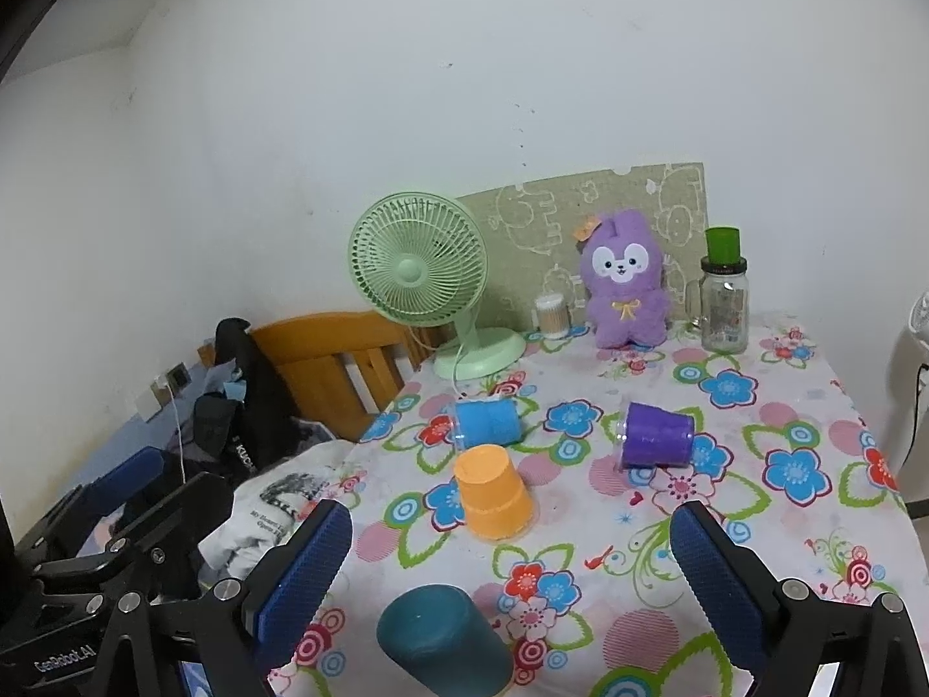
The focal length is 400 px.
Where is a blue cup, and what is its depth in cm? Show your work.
Location: (492, 420)
Edge pixels: (453, 427), (518, 419)
Size in pixels = √((518 - 453)² + (427 - 419)²) = 65 px
Actual size ≈ 7.8 cm
Depth = focal length · actual size / size in pixels = 400 · 7.8 / 65 = 48.0 cm
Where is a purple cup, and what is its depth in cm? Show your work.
Location: (654, 435)
Edge pixels: (655, 407), (655, 466)
Size in pixels = 466 - 407 = 59 px
Actual size ≈ 6.0 cm
Depth = focal length · actual size / size in pixels = 400 · 6.0 / 59 = 40.7 cm
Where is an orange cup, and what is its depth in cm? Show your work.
Location: (496, 502)
Edge pixels: (483, 445), (505, 537)
Size in pixels = √((505 - 483)² + (537 - 445)²) = 95 px
Actual size ≈ 9.1 cm
Depth = focal length · actual size / size in pixels = 400 · 9.1 / 95 = 38.3 cm
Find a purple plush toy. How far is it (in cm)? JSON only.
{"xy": [622, 263], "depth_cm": 59.0}
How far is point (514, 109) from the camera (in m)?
0.554
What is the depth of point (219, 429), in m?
0.846
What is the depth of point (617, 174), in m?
0.580
